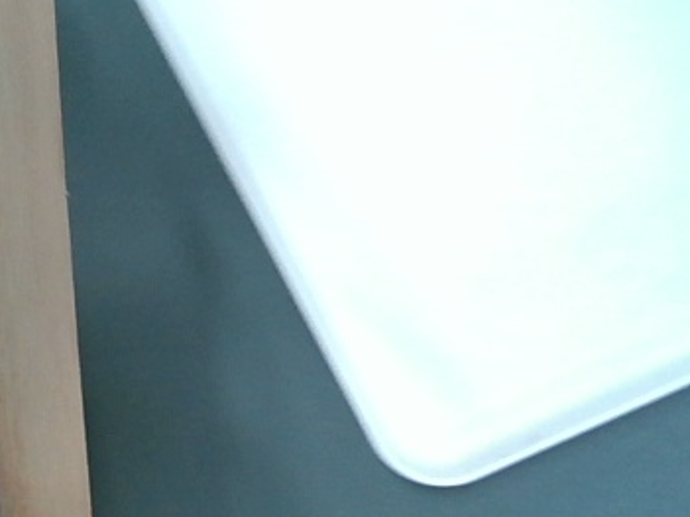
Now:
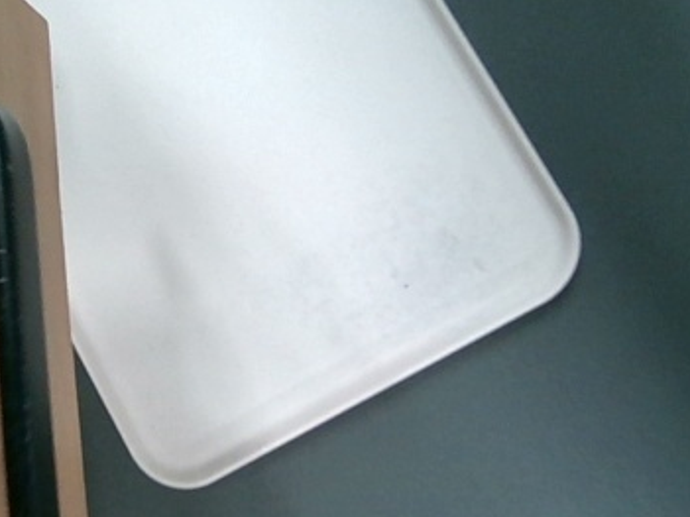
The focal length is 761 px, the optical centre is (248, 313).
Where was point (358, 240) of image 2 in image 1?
[670, 195]
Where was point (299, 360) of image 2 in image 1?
[587, 340]
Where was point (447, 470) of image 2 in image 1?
out of view
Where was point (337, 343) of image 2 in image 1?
[637, 319]
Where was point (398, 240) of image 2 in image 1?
out of view
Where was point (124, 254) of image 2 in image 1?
[369, 211]
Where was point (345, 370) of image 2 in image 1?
[646, 352]
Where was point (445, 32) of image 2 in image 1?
out of view
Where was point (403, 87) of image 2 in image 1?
out of view
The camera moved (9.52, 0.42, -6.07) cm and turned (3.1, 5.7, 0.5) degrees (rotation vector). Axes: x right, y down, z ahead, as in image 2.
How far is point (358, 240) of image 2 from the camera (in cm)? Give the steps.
In image 1: (670, 195)
Lens distortion: small
With the camera's turn undone = (670, 195) rotated by (-3.1, -5.7, -0.5) degrees = (573, 238)
Disparity in x = 573 - 358 = 215 px
Pixels from centre = 573 - 248 = 325 px
Depth = (focal length * move right - pixels from centre * move ahead) / disparity = (761 * 9.52 - 325 * (-6.07)) / 215 = (7244.72 - (-1972.75)) / 215 = 9217.47 / 215 = 42.9 cm
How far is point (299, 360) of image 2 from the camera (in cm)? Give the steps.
In image 1: (587, 340)
Lens distortion: small
With the camera's turn undone = (587, 340) rotated by (-3.1, -5.7, -0.5) degrees = (501, 377)
Disparity in x = 501 - 299 = 202 px
Pixels from centre = 501 - 248 = 253 px
Depth = (focal length * move right - pixels from centre * move ahead) / disparity = (761 * 9.52 - 253 * (-6.07)) / 202 = (7244.72 - (-1535.71)) / 202 = 8780.43 / 202 = 43.5 cm
